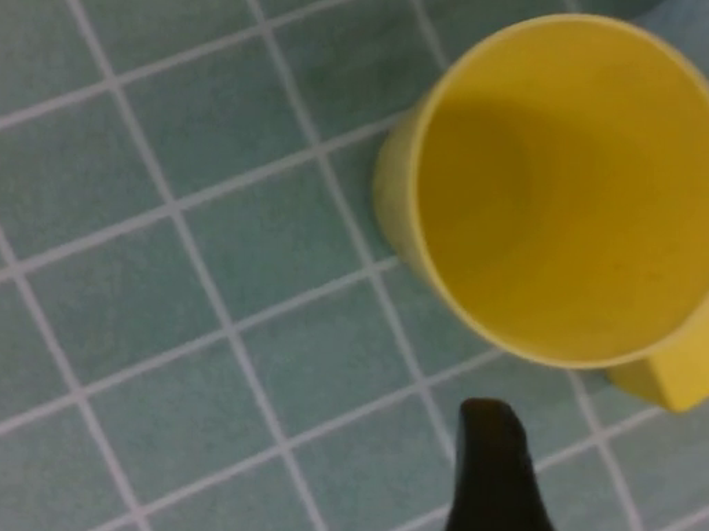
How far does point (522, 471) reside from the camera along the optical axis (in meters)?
0.093

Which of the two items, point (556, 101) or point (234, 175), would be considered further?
point (234, 175)

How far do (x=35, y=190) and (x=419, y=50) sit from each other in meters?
0.125

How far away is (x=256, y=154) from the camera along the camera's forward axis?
25.7 centimetres

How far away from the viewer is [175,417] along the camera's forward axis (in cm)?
25.4

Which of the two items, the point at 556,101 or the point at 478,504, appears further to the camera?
the point at 556,101

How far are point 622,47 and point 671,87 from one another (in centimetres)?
1.6

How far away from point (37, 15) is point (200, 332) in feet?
0.343

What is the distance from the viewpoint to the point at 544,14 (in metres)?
0.276

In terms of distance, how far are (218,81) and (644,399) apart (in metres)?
0.163

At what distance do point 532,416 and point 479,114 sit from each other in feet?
0.325

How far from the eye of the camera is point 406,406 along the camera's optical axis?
0.875 ft

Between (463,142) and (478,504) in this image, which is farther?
(463,142)

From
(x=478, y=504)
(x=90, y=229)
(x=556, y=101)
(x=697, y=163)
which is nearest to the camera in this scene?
(x=478, y=504)

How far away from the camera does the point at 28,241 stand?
0.245 metres

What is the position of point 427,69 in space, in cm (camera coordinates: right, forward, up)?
(2.3, 26.8, 6.3)

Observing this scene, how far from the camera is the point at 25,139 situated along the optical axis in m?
0.245

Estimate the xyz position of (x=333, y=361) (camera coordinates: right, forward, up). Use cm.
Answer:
(-0.6, 26.2, -3.0)

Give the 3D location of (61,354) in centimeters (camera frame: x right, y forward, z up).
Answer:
(-8.6, 24.7, -2.6)

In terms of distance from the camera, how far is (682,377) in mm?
241

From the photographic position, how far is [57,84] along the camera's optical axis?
24.6 cm

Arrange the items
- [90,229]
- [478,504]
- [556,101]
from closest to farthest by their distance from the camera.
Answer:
[478,504] < [556,101] < [90,229]

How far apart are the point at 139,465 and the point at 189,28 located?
0.436 feet
